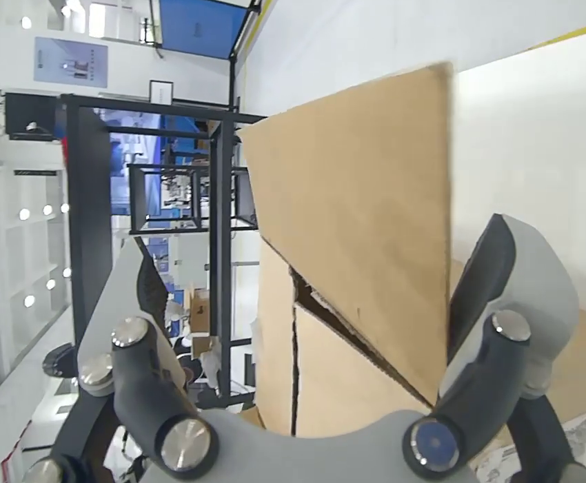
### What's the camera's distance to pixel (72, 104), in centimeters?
70.3 centimeters.

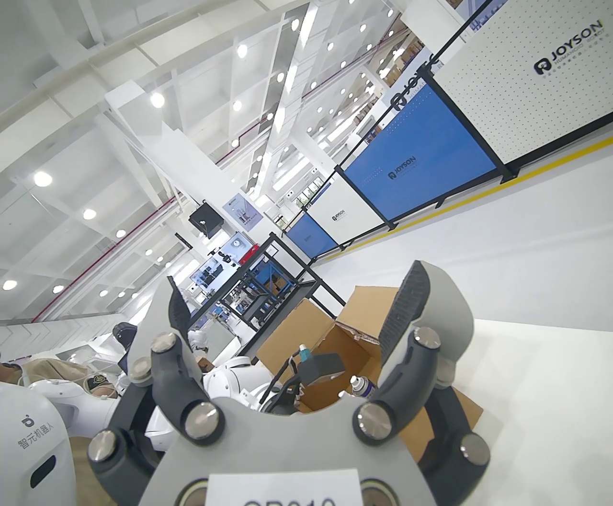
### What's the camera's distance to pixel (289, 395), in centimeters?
34.2 centimeters.

